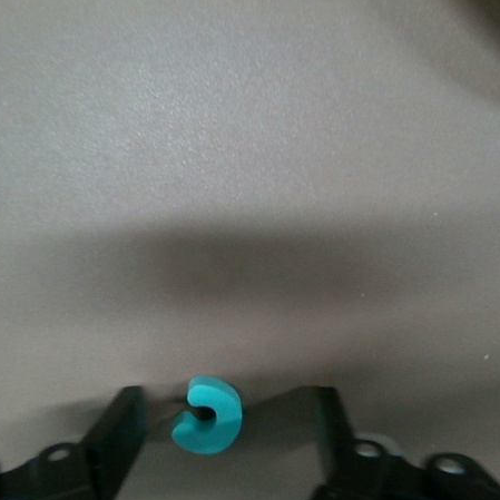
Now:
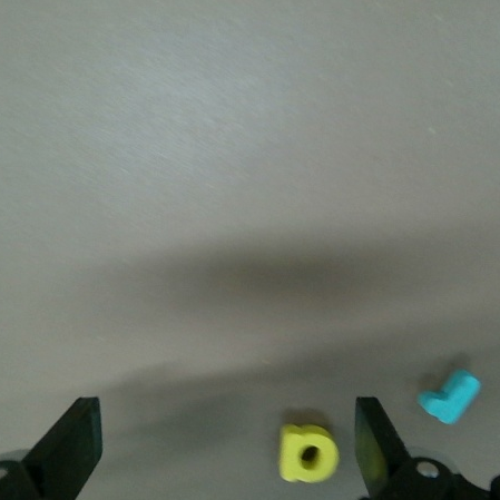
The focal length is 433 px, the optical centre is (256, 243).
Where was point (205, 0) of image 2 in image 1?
[227, 205]
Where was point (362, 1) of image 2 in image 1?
[416, 214]
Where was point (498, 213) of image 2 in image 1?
out of view
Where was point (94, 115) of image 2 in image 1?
[83, 334]
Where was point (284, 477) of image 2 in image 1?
out of view
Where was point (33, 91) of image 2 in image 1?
[9, 304]
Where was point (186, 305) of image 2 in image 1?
out of view
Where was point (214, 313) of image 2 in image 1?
out of view
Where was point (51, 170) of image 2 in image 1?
[27, 397]
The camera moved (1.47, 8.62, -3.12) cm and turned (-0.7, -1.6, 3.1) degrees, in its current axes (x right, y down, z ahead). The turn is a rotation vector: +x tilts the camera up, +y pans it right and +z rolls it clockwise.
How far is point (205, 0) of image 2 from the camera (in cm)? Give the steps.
Match in image 1: (227, 205)
Lens distortion: small
Corrected for the turn = (227, 205) rotated by (0.7, 1.6, -3.1) degrees = (237, 201)
Disparity in y = 201 - 0 = 201 px
Pixels from centre = 201 - 243 = -42 px
Depth = (focal length * move down - pixels from centre * move ahead) / disparity = (433 * 8.62 - (-42) * (-3.12)) / 201 = (3732.46 - 131.04) / 201 = 3601.42 / 201 = 17.9 cm
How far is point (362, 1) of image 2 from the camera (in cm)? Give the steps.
Match in image 1: (416, 214)
Lens distortion: small
Corrected for the turn = (416, 214) rotated by (0.7, 1.6, -3.1) degrees = (428, 199)
Disparity in y = 199 - 1 = 198 px
Pixels from centre = 199 - 243 = -44 px
Depth = (focal length * move down - pixels from centre * move ahead) / disparity = (433 * 8.62 - (-44) * (-3.12)) / 198 = (3732.46 - 137.28) / 198 = 3595.18 / 198 = 18.2 cm
